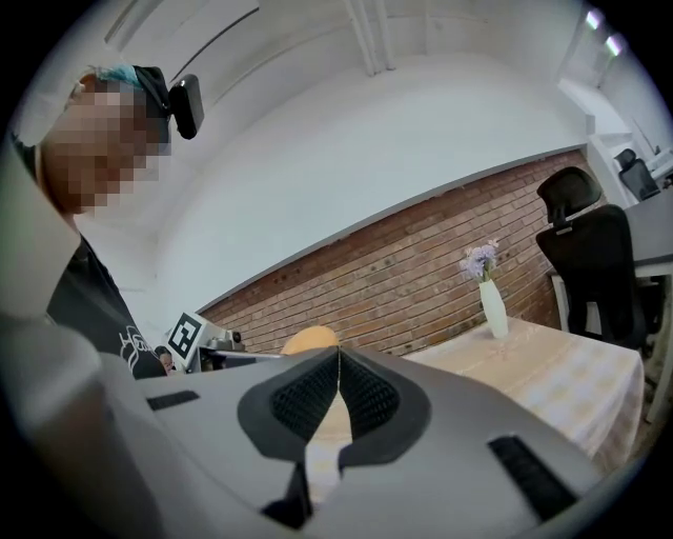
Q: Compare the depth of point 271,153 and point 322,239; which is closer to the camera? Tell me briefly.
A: Depth-wise, of point 271,153 and point 322,239, the nearer is point 322,239.
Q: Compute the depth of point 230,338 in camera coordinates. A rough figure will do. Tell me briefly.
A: Seen from the camera, point 230,338 lies at a depth of 0.22 meters.
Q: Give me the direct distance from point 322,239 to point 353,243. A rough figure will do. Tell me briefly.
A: Measured in 3D, the distance from point 322,239 to point 353,243 is 0.20 meters.
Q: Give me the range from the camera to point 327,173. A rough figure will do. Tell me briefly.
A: The distance between the lens and point 327,173 is 0.88 meters.
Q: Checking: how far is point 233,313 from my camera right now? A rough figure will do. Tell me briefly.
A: The distance between the lens and point 233,313 is 1.19 meters.
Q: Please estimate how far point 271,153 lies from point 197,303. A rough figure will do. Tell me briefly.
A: Point 271,153 and point 197,303 sit about 1.52 meters from each other.
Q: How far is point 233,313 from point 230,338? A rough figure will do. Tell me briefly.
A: The 3D distance between point 233,313 and point 230,338 comes to 1.25 meters.
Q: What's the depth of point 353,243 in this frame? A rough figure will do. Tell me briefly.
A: The depth of point 353,243 is 0.93 meters.
